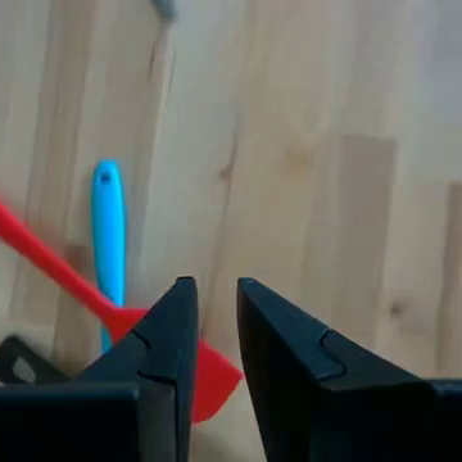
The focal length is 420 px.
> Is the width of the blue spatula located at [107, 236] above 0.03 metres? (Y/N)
N
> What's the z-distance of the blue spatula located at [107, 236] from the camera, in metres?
0.225 metres
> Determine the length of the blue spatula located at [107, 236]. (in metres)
0.074 metres
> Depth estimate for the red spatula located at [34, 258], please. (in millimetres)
228 millimetres
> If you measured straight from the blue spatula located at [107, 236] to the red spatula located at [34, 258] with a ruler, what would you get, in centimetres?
4.3 centimetres
